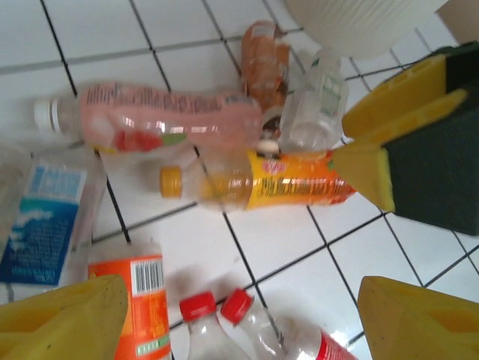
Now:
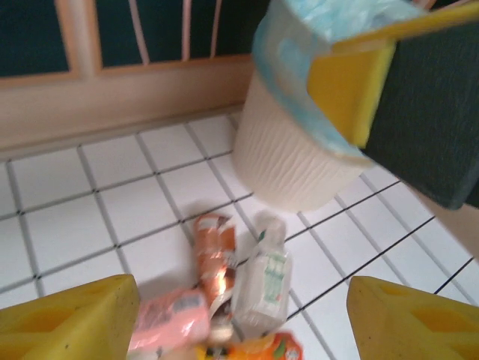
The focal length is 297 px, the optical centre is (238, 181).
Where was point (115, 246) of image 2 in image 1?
[151, 50]
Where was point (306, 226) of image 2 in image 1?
[357, 73]
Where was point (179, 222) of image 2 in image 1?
[221, 40]
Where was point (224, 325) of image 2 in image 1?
[271, 139]
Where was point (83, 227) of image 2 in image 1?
[114, 24]
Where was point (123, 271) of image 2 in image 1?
[160, 77]
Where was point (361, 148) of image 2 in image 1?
moved
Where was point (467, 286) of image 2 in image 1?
out of view
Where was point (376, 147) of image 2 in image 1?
moved
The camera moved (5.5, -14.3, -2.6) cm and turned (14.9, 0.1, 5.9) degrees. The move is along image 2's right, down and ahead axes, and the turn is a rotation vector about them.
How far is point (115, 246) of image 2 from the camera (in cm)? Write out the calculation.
Same point in image 1: (151, 50)
Lens distortion: small
Corrected for the turn = (151, 50) rotated by (-14.9, -0.1, -5.9) degrees = (148, 143)
Parallax in y = 143 − 246 = -103 px
Pixels from centre = 143 − 181 = -38 px
Depth = (focal length × move down − pixels from centre × move ahead) / parallax = (297 × (-14.3) − (-38) × (-2.6)) / (-103) = (-4247.1 − 98.8) / (-103) = -4345.9 / (-103) = 42.2 cm
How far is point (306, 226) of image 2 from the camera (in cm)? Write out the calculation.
Same point in image 1: (357, 73)
Lens distortion: small
Corrected for the turn = (357, 73) rotated by (-14.9, -0.1, -5.9) degrees = (342, 144)
Parallax in y = 144 − 226 = -82 px
Pixels from centre = 144 − 181 = -37 px
Depth = (focal length × move down − pixels from centre × move ahead) / parallax = (297 × (-14.3) − (-37) × (-2.6)) / (-82) = (-4247.1 − 96.2) / (-82) = -4343.3 / (-82) = 53.0 cm
